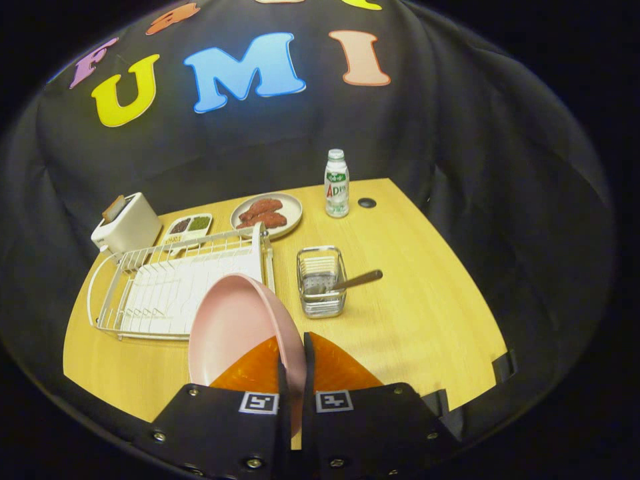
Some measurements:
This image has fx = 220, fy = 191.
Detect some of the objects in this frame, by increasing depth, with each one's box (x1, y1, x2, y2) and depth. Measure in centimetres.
- metal wire basket: [297, 245, 346, 318]; 38.2 cm
- white dish rack: [87, 223, 275, 340]; 44.2 cm
- white plastic bottle: [324, 149, 349, 218]; 46.9 cm
- white toaster: [91, 192, 162, 253]; 51.3 cm
- round white plate: [230, 193, 303, 239]; 60.7 cm

